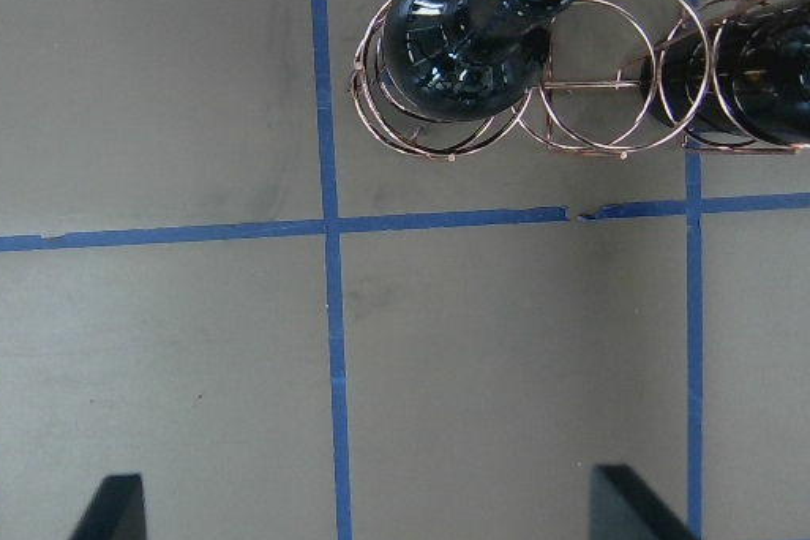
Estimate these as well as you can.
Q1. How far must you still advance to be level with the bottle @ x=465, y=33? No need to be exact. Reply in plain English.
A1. Only counting the approach direction, the bottle @ x=465, y=33 is forward of the fingertip plane by 13 centimetres.

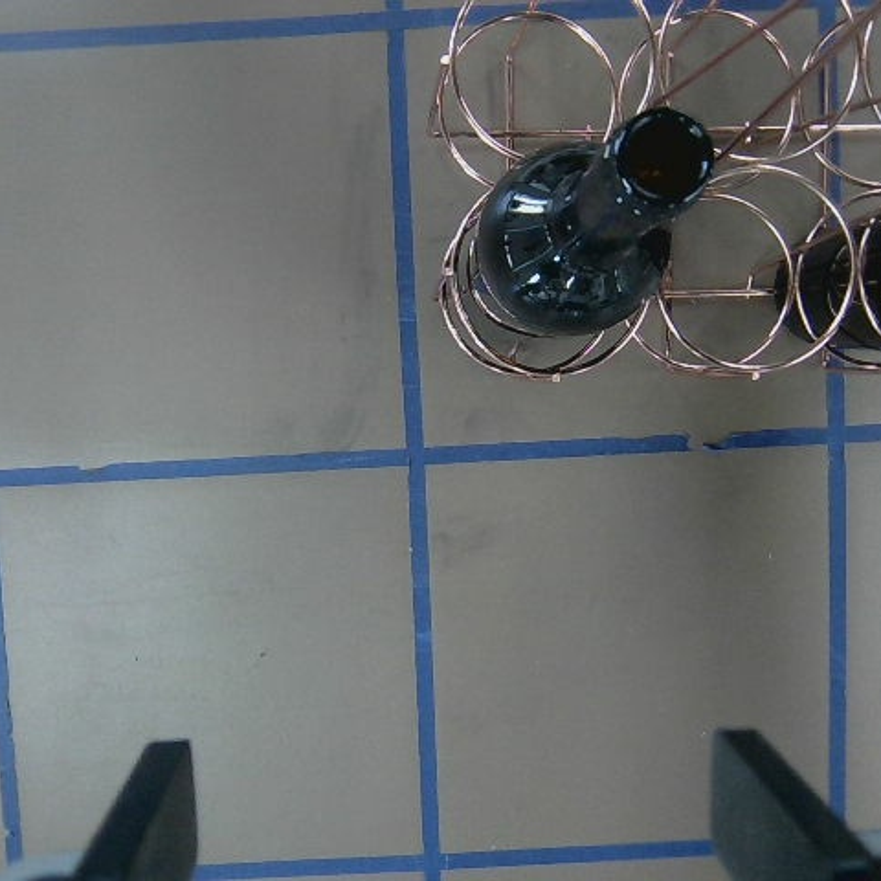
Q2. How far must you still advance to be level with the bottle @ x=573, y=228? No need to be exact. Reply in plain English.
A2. Only counting the approach direction, the bottle @ x=573, y=228 is forward of the fingertip plane by 12 centimetres.

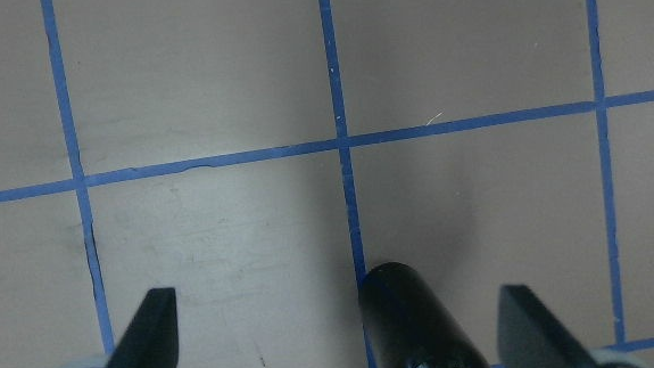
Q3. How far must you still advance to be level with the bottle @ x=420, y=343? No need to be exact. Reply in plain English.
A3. Only counting the approach direction, the bottle @ x=420, y=343 is forward of the fingertip plane by 18 centimetres.

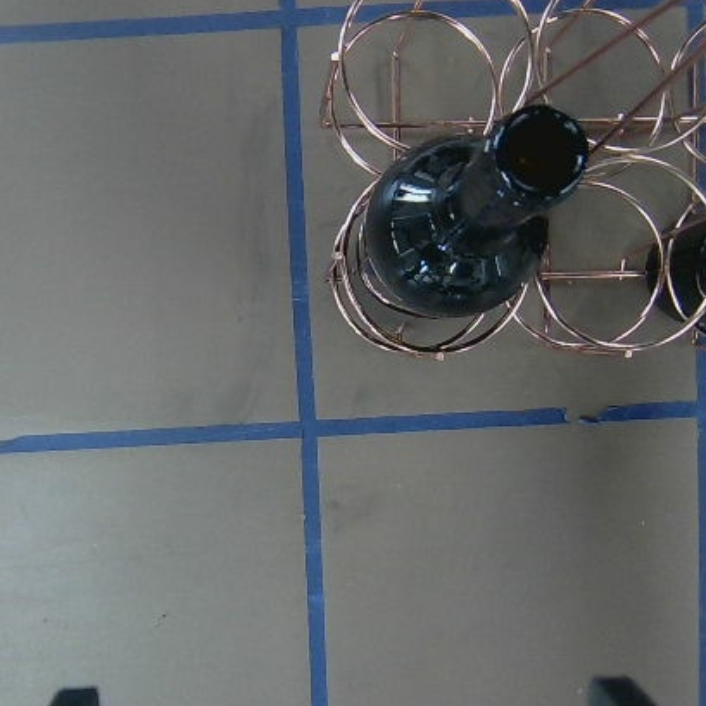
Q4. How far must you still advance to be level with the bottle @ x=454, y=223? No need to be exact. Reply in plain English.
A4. Only counting the approach direction, the bottle @ x=454, y=223 is forward of the fingertip plane by 13 centimetres.

